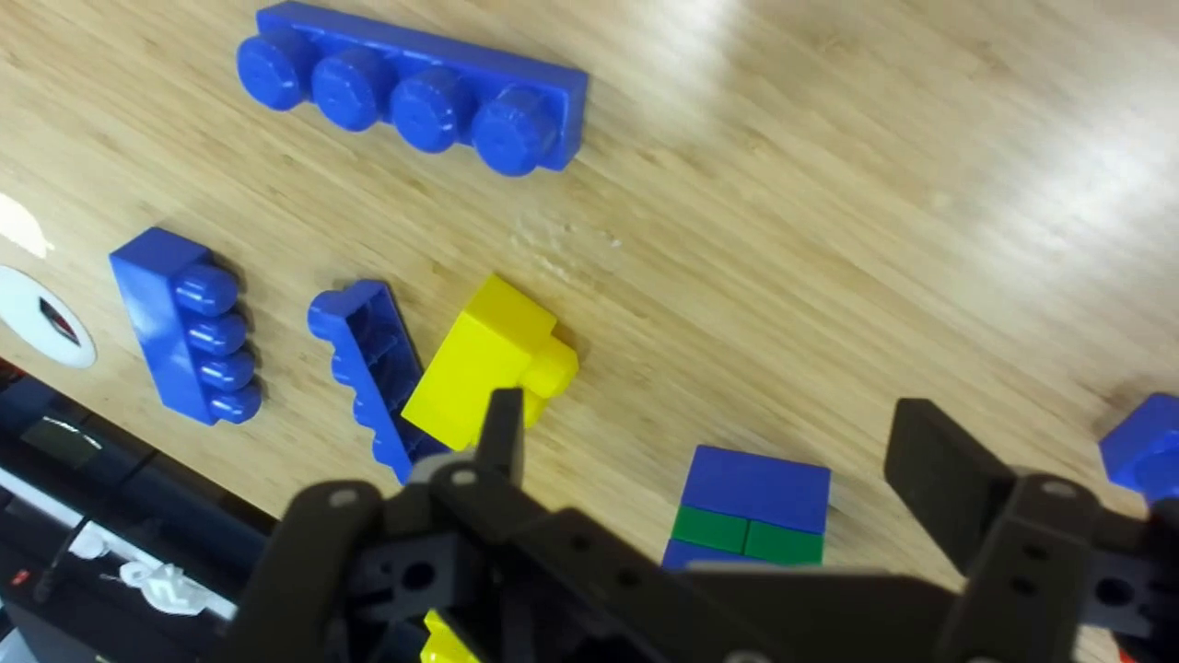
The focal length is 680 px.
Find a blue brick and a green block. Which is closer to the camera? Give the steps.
Blue brick: pixel (481, 98), depth ≈ 24.6 cm
Green block: pixel (714, 530), depth ≈ 29.6 cm
Compare the depths: 24.6 < 29.6
Answer: blue brick
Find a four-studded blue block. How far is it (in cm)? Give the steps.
Location: (354, 319)
Edges: (355, 392), (419, 360)
Span in the image = √((419 - 355)² + (392 - 360)²) = 72 px
Physical span ≈ 3.7 cm
Depth = focal length × physical span / span in the image = 680 × 3.7 / 72 = 34.9 cm
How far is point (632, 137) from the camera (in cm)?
25.4
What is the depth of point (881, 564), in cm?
35.0
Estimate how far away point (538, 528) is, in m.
0.095
